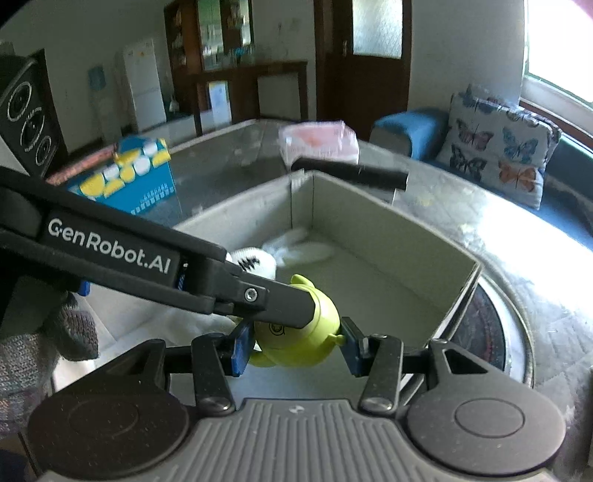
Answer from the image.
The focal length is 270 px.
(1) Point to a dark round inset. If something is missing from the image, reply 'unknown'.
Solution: (486, 330)
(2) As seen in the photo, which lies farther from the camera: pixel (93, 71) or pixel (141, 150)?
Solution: Between pixel (93, 71) and pixel (141, 150), the greater distance from the camera belongs to pixel (93, 71).
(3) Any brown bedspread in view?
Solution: No.
